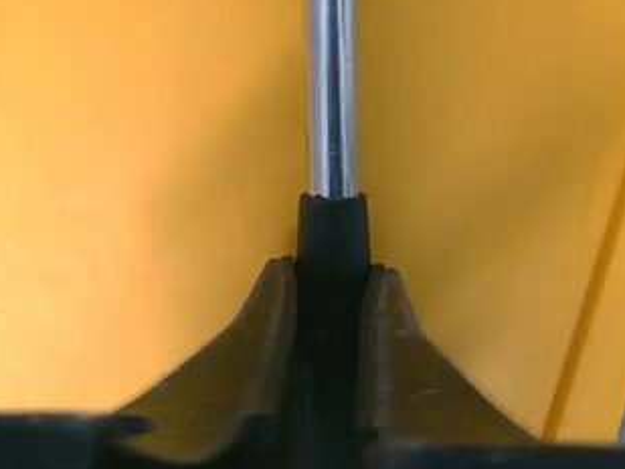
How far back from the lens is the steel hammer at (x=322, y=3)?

around 5.2 inches

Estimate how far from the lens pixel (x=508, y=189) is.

around 6.2 inches

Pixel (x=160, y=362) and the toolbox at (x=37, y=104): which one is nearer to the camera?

pixel (x=160, y=362)

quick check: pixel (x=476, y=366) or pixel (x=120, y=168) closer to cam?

pixel (x=476, y=366)

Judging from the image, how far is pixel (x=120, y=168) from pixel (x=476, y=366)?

around 3.3 inches

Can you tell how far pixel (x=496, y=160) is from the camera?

around 6.1 inches

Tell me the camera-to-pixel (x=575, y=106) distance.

around 6.1 inches

